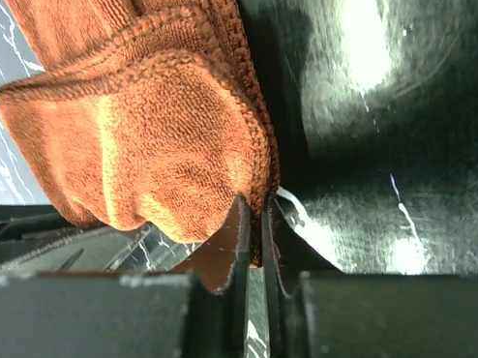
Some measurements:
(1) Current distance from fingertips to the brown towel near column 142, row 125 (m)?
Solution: Around 0.053 metres, I'd say.
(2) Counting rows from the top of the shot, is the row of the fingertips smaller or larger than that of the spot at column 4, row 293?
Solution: The row number is smaller for the fingertips.
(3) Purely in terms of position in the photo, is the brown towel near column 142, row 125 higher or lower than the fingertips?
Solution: In the photo, the brown towel near column 142, row 125 appears higher than the fingertips.
